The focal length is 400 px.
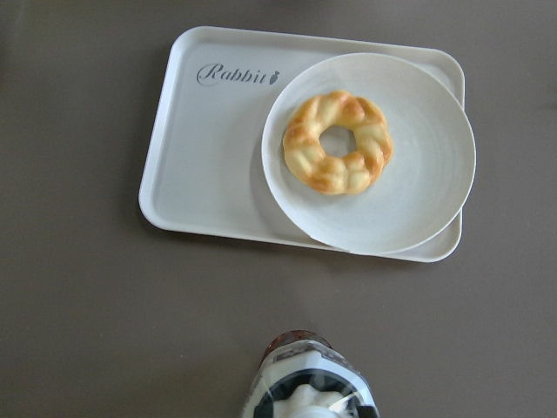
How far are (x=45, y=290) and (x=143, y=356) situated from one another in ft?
0.373

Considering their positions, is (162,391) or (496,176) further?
(496,176)

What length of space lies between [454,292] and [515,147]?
0.162m

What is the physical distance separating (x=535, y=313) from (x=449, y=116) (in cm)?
20.0

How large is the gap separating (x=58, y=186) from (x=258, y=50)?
0.251 m

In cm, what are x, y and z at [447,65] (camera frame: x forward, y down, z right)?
(42.2, -14.9, 17.6)

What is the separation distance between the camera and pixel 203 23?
448 millimetres

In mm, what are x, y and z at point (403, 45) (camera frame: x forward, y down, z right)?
(437, -176, 135)

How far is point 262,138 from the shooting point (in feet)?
1.353

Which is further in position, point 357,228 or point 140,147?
point 140,147

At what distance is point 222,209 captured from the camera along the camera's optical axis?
39.5cm

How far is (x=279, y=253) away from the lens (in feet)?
1.262

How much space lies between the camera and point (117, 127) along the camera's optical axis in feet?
1.375

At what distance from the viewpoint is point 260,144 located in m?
0.411

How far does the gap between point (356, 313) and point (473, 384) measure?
118 millimetres

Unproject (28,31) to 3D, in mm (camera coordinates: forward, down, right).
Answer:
(449, -198, -282)

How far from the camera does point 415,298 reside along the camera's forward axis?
1.222ft

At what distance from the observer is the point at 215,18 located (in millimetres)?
450

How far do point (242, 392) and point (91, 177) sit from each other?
0.254 m

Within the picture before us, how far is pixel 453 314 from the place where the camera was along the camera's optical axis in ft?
1.208

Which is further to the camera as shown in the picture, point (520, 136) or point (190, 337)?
point (520, 136)
